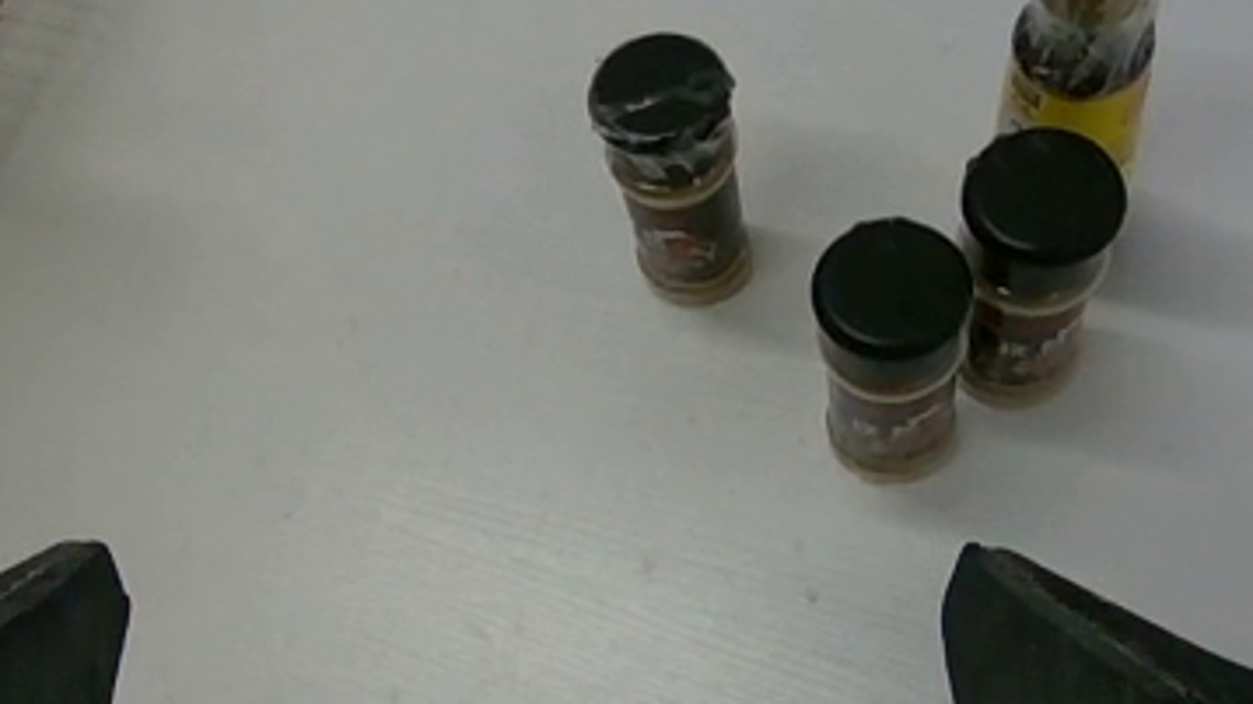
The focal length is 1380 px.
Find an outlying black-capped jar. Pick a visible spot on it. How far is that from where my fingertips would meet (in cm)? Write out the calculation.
Where the fingertips would meet: pixel (523, 574), depth: about 14.9 cm
Outlying black-capped jar: pixel (663, 124), depth: about 38.7 cm
Forward = object depth - fingertip depth = 38.7 - 14.9 = 23.8 cm
Right of the fingertips: about 3.9 cm
Down from the fingertips: about -9.2 cm
Straight-line distance = sqrt(forward^2 + right^2 + down^2) = sqrt(23.8^2 + 3.9^2 + (-9.2)^2) = 25.8 cm
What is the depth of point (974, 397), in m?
0.44
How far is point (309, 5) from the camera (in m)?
0.57
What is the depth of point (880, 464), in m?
0.43
